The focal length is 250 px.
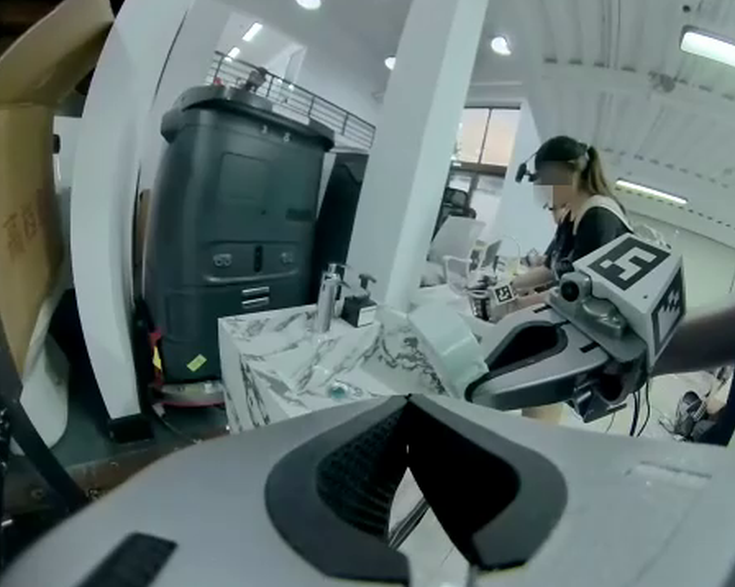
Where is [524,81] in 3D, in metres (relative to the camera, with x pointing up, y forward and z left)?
(2.088, 1.599, -1.469)

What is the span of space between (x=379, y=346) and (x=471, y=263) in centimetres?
128.4

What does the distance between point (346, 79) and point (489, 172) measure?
12.350 ft

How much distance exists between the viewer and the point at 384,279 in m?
0.88

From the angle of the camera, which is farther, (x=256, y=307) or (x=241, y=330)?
(x=256, y=307)

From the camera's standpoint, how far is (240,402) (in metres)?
0.46

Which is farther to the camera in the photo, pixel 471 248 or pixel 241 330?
pixel 471 248

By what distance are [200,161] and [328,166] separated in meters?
0.69

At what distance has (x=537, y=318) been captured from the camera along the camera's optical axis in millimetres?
187

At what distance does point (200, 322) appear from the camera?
0.72m

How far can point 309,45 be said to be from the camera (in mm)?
3967

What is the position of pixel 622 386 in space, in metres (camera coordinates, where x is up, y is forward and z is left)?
(-0.080, 0.128, -0.193)

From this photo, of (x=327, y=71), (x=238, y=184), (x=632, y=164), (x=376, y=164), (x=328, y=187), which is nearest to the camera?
(x=238, y=184)

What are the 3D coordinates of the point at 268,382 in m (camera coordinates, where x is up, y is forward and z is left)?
(-0.133, 0.358, 0.148)

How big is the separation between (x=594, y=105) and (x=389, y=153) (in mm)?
2933

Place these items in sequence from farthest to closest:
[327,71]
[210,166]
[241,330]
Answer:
1. [327,71]
2. [210,166]
3. [241,330]

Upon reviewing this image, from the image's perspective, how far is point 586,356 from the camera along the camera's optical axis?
13.6 cm

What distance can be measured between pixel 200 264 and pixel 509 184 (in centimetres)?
465.8

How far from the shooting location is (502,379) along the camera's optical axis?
155mm

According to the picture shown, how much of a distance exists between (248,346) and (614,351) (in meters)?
0.49

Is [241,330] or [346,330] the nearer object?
[241,330]

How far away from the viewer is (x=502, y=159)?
12.295 ft

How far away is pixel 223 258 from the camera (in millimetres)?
713
